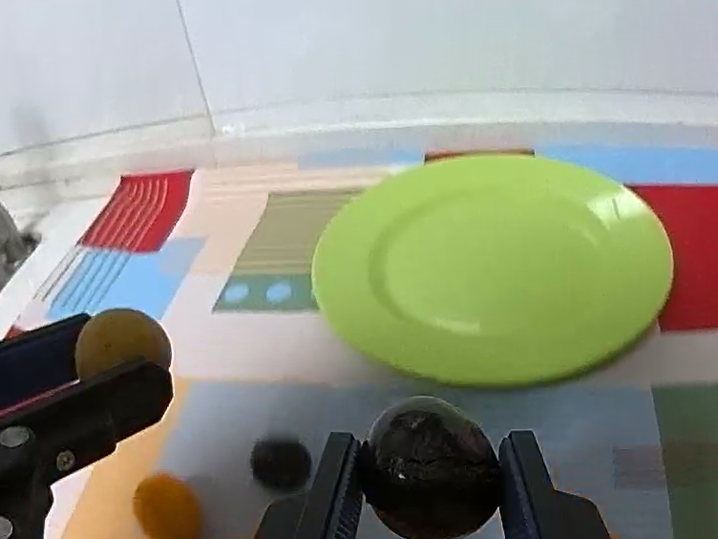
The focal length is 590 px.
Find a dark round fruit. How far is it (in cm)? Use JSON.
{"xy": [429, 471], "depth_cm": 9.9}
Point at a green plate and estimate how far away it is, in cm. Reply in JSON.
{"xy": [471, 269], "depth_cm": 36.3}
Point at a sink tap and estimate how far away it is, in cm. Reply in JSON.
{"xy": [4, 243], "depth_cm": 45.5}
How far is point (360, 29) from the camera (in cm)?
41.1
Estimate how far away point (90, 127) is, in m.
0.486
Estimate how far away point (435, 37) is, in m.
0.411
